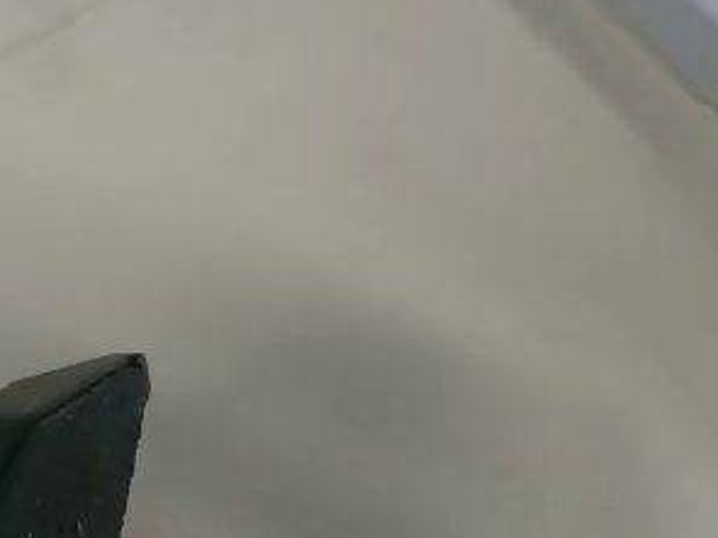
How far is point (704, 3) located from point (619, 139) (centimetres)?
=> 4 cm
Estimate the distance from the camera to point (619, 139).
(a) 10 cm
(b) 20 cm
=> b
Need the closer of point (456, 317) and point (35, 23) to the camera.
(a) point (456, 317)
(b) point (35, 23)
=> a
I need the depth offset of point (585, 15) relative to point (497, 349), please.
(a) 5 cm
(b) 7 cm
(c) 11 cm
(d) 3 cm
=> b
For this image, determine the depth of point (704, 3).
(a) 21 cm
(b) 44 cm
=> a
Compute the norm of the vector from point (585, 15) to point (478, 32). Report lengths in centimetres.
=> 3 cm
How far off is point (478, 32) from whoever took this picture?
(a) 44 cm
(b) 62 cm
(c) 31 cm
(d) 22 cm
=> d
